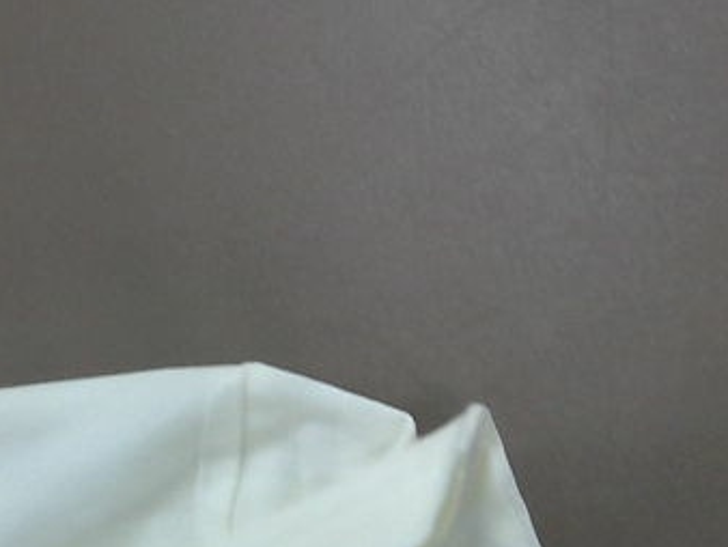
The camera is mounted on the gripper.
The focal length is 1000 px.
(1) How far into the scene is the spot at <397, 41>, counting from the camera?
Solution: I'd say 28.3 centimeters.
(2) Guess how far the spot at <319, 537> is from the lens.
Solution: Maybe 23.4 centimeters.
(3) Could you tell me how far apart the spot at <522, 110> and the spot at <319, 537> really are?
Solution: Around 12.3 centimeters, point to point.
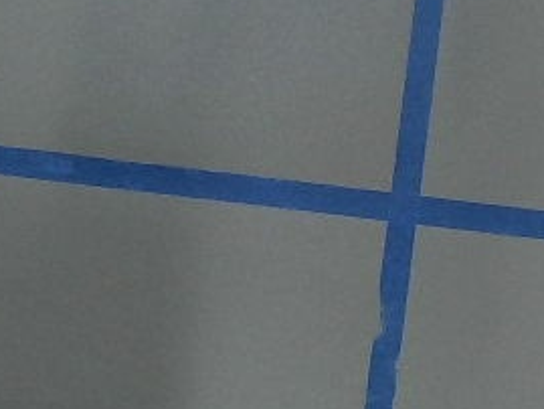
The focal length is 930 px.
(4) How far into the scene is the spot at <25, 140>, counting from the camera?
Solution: I'd say 32.4 centimeters.
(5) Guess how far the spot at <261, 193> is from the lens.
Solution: Maybe 32.5 centimeters.
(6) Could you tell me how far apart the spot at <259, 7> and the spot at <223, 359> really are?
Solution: Around 12.3 centimeters, point to point.
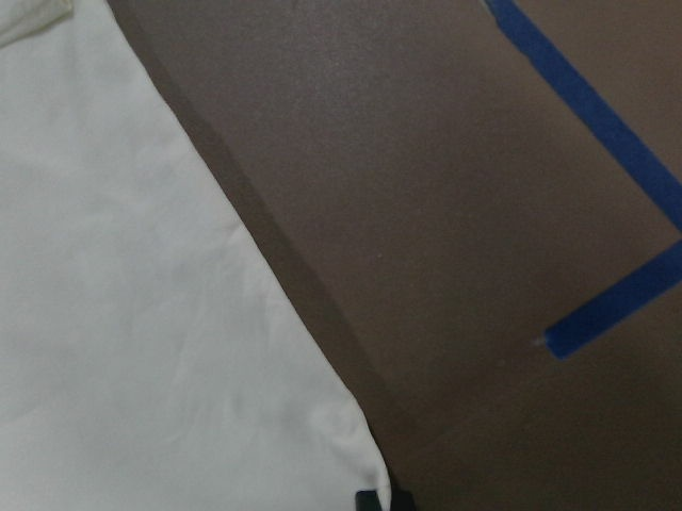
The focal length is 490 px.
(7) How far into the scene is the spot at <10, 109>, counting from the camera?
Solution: I'd say 22.0 centimeters.
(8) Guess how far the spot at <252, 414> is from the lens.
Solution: Maybe 17.3 centimeters.
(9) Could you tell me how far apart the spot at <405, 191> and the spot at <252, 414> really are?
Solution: Around 9.6 centimeters, point to point.
